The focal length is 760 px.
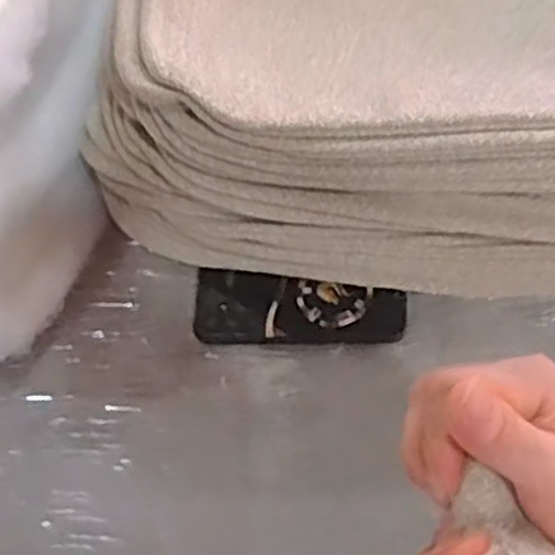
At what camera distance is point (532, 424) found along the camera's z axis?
0.993ft

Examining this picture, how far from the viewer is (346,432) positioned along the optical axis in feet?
1.849

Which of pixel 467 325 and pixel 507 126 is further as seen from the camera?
pixel 467 325

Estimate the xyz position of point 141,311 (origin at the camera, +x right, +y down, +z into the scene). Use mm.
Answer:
(-106, 26, 630)

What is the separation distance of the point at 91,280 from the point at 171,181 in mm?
156

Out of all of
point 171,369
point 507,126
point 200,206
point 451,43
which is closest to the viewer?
point 507,126

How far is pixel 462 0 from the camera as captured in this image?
0.502 m

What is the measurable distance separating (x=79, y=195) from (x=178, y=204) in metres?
0.101

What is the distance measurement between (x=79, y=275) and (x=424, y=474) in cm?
39.4

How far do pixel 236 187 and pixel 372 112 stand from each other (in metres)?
0.110

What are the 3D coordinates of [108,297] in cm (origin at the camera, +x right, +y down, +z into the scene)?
(-13.4, 1.5, 64.3)

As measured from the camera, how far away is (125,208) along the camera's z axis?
608 mm

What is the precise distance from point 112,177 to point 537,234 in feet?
1.021

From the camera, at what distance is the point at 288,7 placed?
0.501m

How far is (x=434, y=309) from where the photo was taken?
0.591m

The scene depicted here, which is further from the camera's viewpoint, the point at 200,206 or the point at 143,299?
the point at 143,299

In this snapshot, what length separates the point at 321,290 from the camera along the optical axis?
0.601m

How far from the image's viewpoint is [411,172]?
0.436 m

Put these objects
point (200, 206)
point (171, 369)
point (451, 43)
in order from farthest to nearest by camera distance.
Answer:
1. point (171, 369)
2. point (200, 206)
3. point (451, 43)

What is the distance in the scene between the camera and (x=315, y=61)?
476 mm

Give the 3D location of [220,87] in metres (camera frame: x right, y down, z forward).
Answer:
(-0.032, -0.112, 0.449)

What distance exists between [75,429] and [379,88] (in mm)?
353
